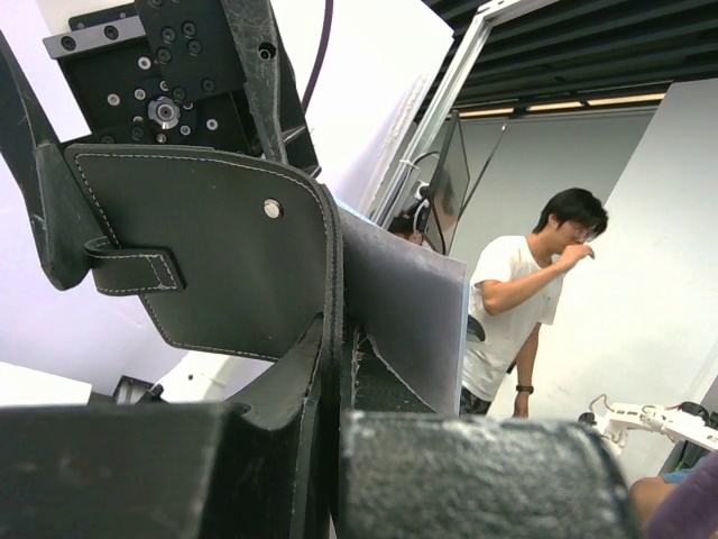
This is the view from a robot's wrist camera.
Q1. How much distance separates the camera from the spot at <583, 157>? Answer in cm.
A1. About 319.2 centimetres.

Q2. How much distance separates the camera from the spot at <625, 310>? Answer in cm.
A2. About 229.9 centimetres.

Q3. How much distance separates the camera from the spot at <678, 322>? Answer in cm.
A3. About 206.5 centimetres.

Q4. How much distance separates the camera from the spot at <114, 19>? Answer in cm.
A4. About 20.7 centimetres.

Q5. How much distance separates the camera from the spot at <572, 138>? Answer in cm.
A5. About 336.8 centimetres.

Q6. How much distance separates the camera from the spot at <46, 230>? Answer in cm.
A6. About 16.0 centimetres.

